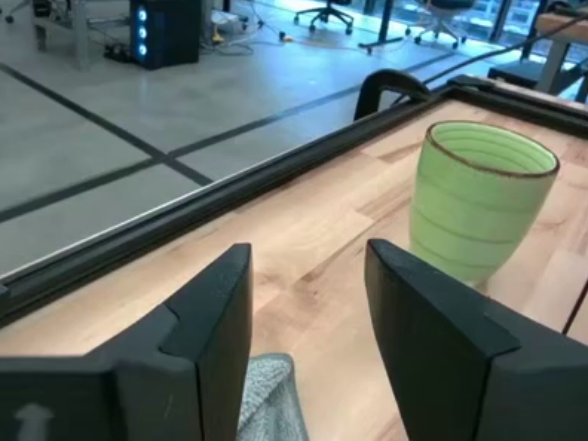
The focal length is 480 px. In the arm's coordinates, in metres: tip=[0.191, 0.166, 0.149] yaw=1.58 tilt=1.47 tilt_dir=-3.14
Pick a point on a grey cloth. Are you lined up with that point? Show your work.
Grey cloth: at (269, 416)
Going straight down, the gripper lands: below the picture
Error right in the picture ≈ 0.007 m
Error up in the picture ≈ 0.070 m
Picture right, in the arm's axes = (cos(yaw), sin(yaw)) = (cos(1.58), sin(1.58)) = (-0.009, 1.000)
Picture up, in the arm's axes = (-sin(yaw), cos(yaw)) = (-1.000, -0.009)
Move = error right × picture right + error up × picture up = 0.007 × (-0.009, 1.000) + 0.070 × (-1.000, -0.009) = (-0.070, 0.006) m
Goal = tip + move = (0.191, 0.166) + (-0.070, 0.006) = (0.121, 0.172) m
Length of the move = √((-0.070)² + 0.006²) = 0.070 m
Lined up (within 0.02 m)? 0.070 ≥ 0.02, so no
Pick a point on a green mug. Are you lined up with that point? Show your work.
Green mug: at (487, 171)
Going straight down, the gripper lands: below the picture
Error right in the picture ≈ 0.134 m
Error up in the picture ≈ 0.182 m
Picture right, in the arm's axes = (cos(yaw), sin(yaw)) = (cos(1.58), sin(1.58)) = (-0.009, 1.000)
Picture up, in the arm's axes = (-sin(yaw), cos(yaw)) = (-1.000, -0.009)
Move = error right × picture right + error up × picture up = 0.134 × (-0.009, 1.000) + 0.182 × (-1.000, -0.009) = (-0.183, 0.132) m
Goal = tip + move = (0.191, 0.166) + (-0.183, 0.132) = (0.008, 0.298) m
Length of the move = √((-0.183)² + 0.132²) = 0.226 m
Lined up (within 0.02 m)? 0.226 ≥ 0.02, so no
